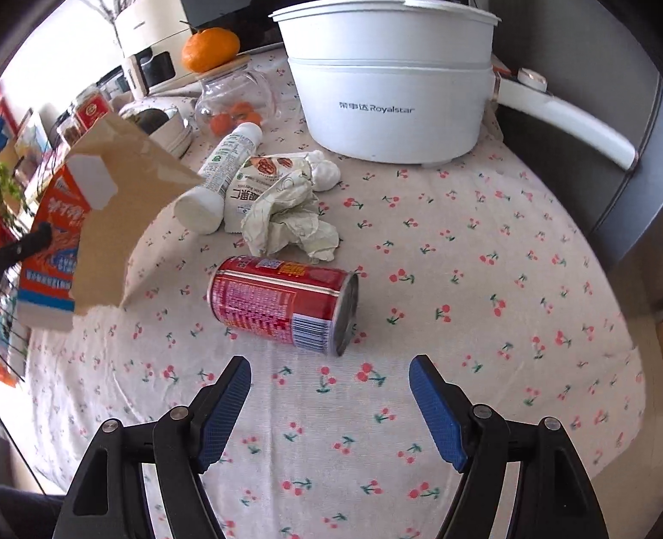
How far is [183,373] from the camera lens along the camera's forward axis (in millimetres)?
168

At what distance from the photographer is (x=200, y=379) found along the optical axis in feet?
0.540

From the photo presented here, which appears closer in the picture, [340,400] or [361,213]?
[340,400]

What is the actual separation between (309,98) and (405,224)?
0.527 feet

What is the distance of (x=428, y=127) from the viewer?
0.663ft

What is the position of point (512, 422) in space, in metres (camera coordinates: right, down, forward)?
(0.062, 0.050, 0.062)

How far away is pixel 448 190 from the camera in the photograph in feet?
0.756

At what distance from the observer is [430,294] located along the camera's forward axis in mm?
177

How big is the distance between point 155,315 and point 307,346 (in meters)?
0.161

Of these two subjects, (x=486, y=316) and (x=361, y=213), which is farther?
(x=361, y=213)

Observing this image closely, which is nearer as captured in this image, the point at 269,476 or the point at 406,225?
the point at 269,476

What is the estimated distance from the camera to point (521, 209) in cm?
20.6

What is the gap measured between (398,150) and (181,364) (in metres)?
0.265

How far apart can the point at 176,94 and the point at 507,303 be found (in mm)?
633

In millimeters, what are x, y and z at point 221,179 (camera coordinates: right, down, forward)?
(-107, -90, 233)

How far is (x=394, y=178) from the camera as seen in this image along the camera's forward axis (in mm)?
247

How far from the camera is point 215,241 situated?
0.785 ft

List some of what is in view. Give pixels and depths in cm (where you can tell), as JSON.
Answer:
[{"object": "flattened carton", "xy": [85, 221]}, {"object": "red can", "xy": [282, 304], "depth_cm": 13.6}, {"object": "desk", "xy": [478, 289], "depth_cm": 17.2}]
